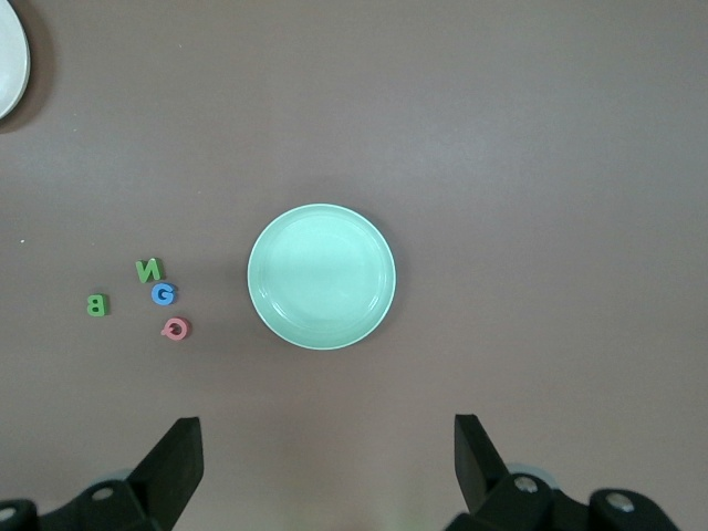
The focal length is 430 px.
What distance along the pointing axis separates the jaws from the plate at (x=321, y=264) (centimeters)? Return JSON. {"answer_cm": 43.2}
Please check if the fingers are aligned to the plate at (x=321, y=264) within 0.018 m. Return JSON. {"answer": false}
